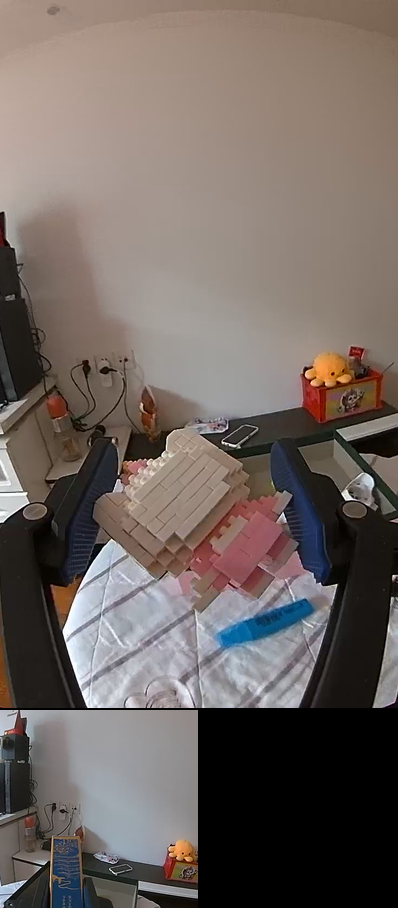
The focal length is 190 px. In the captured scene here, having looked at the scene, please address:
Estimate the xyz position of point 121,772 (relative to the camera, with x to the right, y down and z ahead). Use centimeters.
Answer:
(17.0, -26.2, 135.2)

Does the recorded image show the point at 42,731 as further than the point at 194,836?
Yes

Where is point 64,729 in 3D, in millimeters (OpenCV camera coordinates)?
(-243, -632, 1380)

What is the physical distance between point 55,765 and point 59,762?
4.2 centimetres

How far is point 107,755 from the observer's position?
1353mm

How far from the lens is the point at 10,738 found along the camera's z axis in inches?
46.42

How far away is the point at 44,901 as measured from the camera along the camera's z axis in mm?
81

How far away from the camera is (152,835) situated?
1.371 meters

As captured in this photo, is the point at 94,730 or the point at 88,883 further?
the point at 94,730

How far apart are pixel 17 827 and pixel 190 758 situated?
134.1 centimetres

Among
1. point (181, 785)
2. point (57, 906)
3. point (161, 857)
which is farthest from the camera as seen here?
point (161, 857)

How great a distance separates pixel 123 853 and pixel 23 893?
1112 mm

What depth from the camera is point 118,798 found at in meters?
1.382

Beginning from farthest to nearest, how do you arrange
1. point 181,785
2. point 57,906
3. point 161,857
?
point 161,857, point 181,785, point 57,906

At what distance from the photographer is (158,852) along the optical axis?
1.379 m

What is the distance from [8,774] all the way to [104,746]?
70.1 centimetres

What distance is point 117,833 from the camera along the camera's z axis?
1.420m

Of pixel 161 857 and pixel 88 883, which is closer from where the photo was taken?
pixel 88 883

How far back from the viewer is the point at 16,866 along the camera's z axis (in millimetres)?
1214

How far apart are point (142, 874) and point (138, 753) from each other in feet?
2.755

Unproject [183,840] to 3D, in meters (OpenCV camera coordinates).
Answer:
(0.589, 0.193, 1.204)

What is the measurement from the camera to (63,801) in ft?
4.809

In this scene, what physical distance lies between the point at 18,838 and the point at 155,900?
104.0 centimetres
